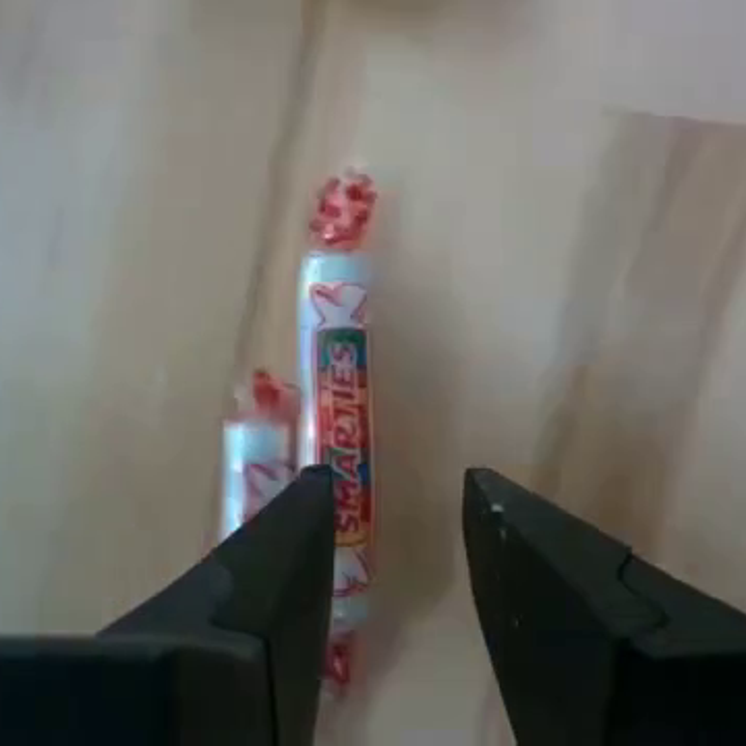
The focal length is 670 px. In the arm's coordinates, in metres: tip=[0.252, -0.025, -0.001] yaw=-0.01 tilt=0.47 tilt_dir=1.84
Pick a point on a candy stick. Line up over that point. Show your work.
Candy stick: pixel (338, 448)
Spot straight below the gripper: (404, 492)
Gap right in the picture ≈ -0.011 m
Gap up in the picture ≈ 0.008 m
Picture right, in the arm's axes = (cos(yaw), sin(yaw)) = (cos(-0.01), sin(-0.01)) = (1.000, -0.010)
Picture up, in the arm's axes = (-sin(yaw), cos(yaw)) = (0.010, 1.000)
Move = gap right * picture right + gap up * picture up = -0.011 * (1.000, -0.010) + 0.008 * (0.010, 1.000) = (-0.011, 0.008) m
Goal = tip + move = (0.252, -0.025) + (-0.011, 0.008) = (0.241, -0.017) m
Distance to move = sqrt((-0.011)^2 + 0.008^2) = 0.014 m
Lined up before moving (within 0.02 m)? 0.014 < 0.02, so yes
